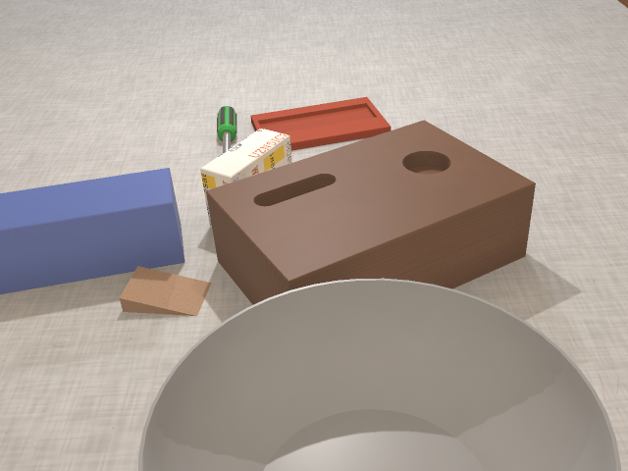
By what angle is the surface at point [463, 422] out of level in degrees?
35
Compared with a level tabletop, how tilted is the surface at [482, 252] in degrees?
90
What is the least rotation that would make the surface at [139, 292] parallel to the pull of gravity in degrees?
77
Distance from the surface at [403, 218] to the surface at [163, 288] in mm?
201
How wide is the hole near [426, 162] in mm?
40
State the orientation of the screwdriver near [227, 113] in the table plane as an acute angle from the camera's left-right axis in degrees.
84
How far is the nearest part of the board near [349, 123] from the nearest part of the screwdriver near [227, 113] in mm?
16
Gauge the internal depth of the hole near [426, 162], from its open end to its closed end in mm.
15
